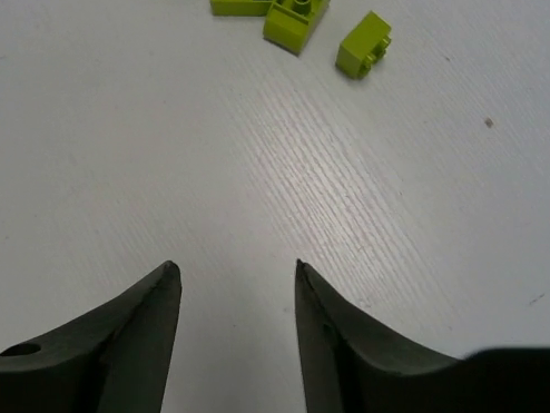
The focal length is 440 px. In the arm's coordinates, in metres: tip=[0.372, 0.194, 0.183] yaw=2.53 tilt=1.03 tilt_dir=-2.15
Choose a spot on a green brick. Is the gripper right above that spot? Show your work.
Green brick: pixel (367, 41)
Where the gripper would land: (258, 280)
Gap right in the image ~ 0.074 m
Gap up in the image ~ 0.159 m
Image right, in the arm's axes = (cos(yaw), sin(yaw)) = (cos(2.53), sin(2.53)) = (-0.819, 0.574)
Image up, in the arm's axes = (-sin(yaw), cos(yaw)) = (-0.574, -0.819)
Move = gap right * image right + gap up * image up = 0.074 * (-0.819, 0.574) + 0.159 * (-0.574, -0.819) = (-0.152, -0.088) m
Target = tip + move = (0.372, 0.194) + (-0.152, -0.088) = (0.220, 0.106) m
Length of the move = sqrt((-0.152)**2 + (-0.088)**2) = 0.176 m
Lined up (within 0.02 m)? 0.176 >= 0.02, so no
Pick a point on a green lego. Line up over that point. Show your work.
Green lego: pixel (301, 5)
Where the gripper would land: (258, 280)
Gap right in the image ~ 0.030 m
Gap up in the image ~ 0.194 m
Image right, in the arm's axes = (cos(yaw), sin(yaw)) = (cos(2.53), sin(2.53)) = (-0.819, 0.574)
Image up, in the arm's axes = (-sin(yaw), cos(yaw)) = (-0.574, -0.819)
Move = gap right * image right + gap up * image up = 0.030 * (-0.819, 0.574) + 0.194 * (-0.574, -0.819) = (-0.136, -0.142) m
Target = tip + move = (0.372, 0.194) + (-0.136, -0.142) = (0.236, 0.052) m
Length of the move = sqrt((-0.136)**2 + (-0.142)**2) = 0.197 m
Lined up already (within 0.02 m)? 0.197 >= 0.02, so no
